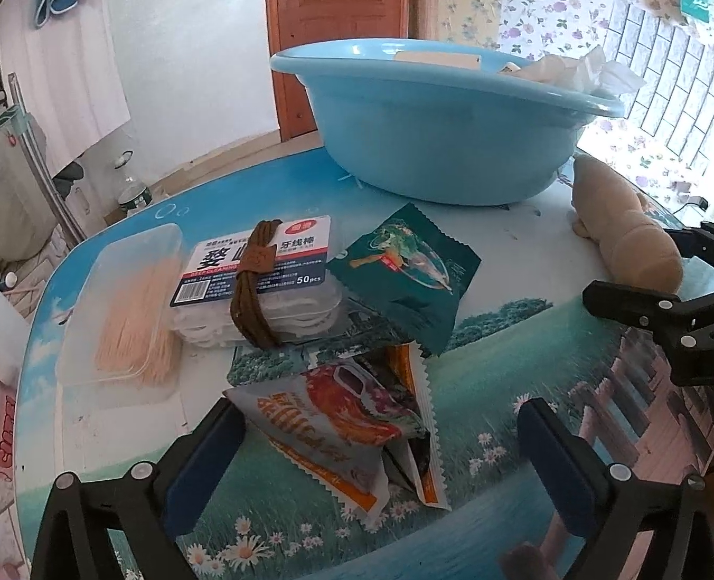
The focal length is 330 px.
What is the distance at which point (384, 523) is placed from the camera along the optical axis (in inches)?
3.35

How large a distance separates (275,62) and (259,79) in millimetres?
1490

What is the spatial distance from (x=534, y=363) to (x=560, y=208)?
14.5 cm

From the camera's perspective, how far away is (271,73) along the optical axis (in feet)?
4.220

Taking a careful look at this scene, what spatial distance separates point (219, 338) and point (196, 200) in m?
0.155

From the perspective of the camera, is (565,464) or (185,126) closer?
(565,464)

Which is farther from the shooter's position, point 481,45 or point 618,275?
point 481,45

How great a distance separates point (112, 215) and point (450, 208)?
61.12 inches

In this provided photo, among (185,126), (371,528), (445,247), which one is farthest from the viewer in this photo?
(185,126)

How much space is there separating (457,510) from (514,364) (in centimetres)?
6.4

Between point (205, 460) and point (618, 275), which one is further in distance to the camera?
point (618, 275)

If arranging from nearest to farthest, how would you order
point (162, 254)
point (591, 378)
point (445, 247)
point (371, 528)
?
point (371, 528), point (591, 378), point (162, 254), point (445, 247)

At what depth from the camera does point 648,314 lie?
3.88 inches

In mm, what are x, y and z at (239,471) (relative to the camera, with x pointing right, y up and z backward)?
(-44, -64, -98)

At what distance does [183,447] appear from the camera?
73mm

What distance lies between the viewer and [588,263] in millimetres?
161

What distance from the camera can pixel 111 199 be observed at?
1.110 meters

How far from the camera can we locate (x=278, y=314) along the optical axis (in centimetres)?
11.3

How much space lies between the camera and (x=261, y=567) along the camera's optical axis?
74 millimetres

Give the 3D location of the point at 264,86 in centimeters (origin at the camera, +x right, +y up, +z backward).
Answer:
(-46.2, 99.6, -131.6)

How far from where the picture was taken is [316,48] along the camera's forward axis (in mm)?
222

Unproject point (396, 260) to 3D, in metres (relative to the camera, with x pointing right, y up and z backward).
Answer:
(0.015, 0.011, -0.125)

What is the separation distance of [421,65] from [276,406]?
0.438 feet
